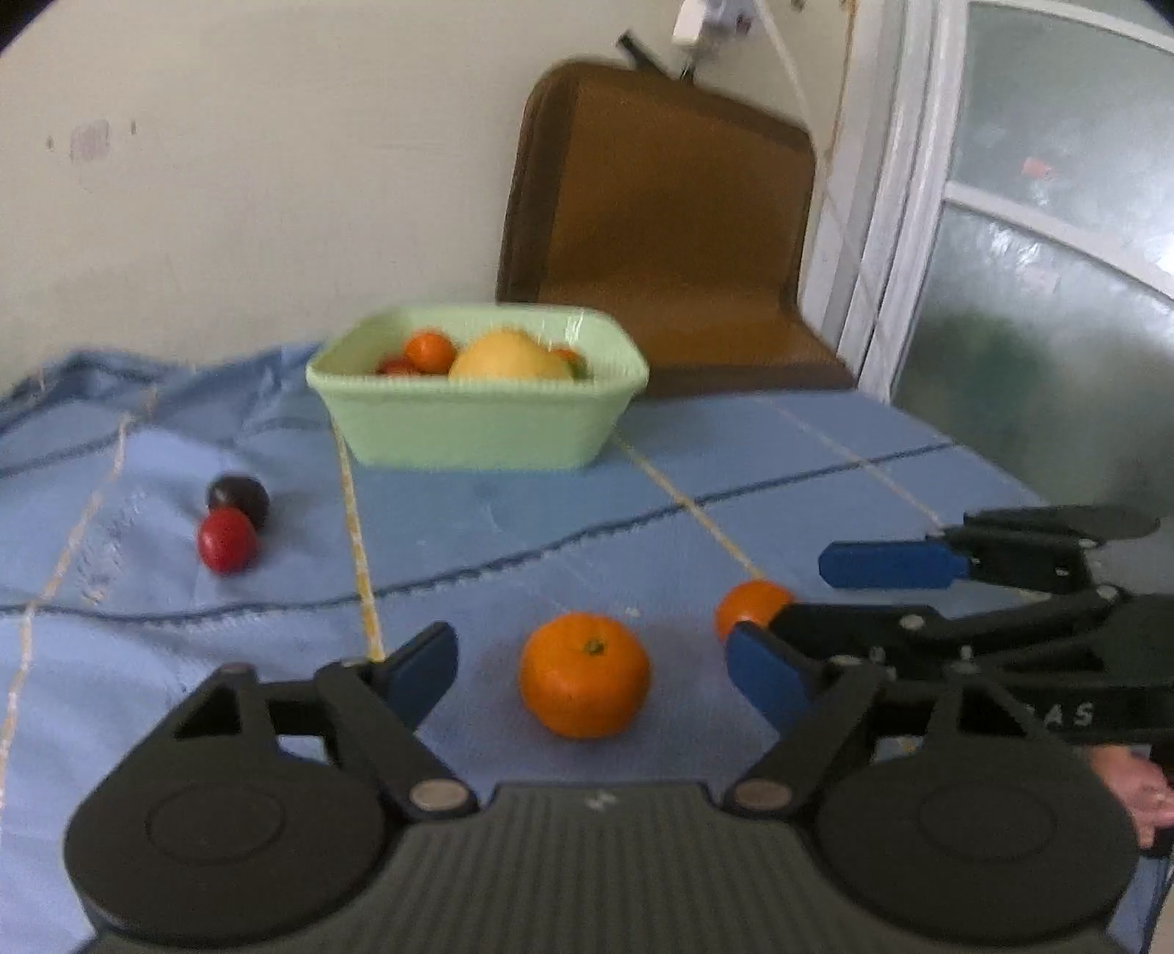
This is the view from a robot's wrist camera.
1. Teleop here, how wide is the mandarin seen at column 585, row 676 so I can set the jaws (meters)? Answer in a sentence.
The mandarin seen at column 585, row 676 is approximately 0.036 m in width.
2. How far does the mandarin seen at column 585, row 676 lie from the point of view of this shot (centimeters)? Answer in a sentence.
The mandarin seen at column 585, row 676 appears at a camera distance of 13.9 cm.
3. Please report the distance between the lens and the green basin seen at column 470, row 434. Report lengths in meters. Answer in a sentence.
Along the camera's viewing axis, the green basin seen at column 470, row 434 is 0.252 m out.
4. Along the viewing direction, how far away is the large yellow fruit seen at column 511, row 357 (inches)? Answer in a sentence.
The range from the camera to the large yellow fruit seen at column 511, row 357 is 9.9 in.
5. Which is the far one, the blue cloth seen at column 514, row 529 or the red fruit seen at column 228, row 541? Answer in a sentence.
Between the blue cloth seen at column 514, row 529 and the red fruit seen at column 228, row 541, the greater distance from the camera belongs to the blue cloth.
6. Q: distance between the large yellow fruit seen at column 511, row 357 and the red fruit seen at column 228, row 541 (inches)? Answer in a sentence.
The large yellow fruit seen at column 511, row 357 and the red fruit seen at column 228, row 541 sit about 6.0 in from each other.
